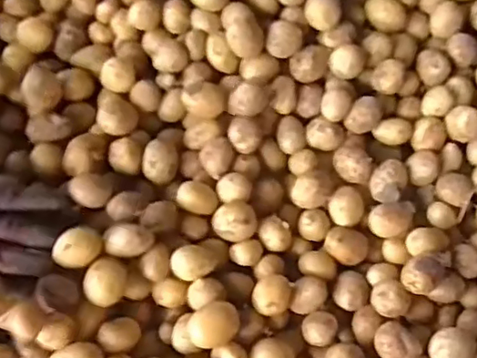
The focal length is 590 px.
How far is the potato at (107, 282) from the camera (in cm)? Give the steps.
Opposite edges: (104, 256), (104, 307)
Physical span ≈ 4.1 cm
Apparent span = 307 - 256 = 51 px
Depth = focal length × physical span / apparent span = 590 × 4.1 / 51 = 47.4 cm
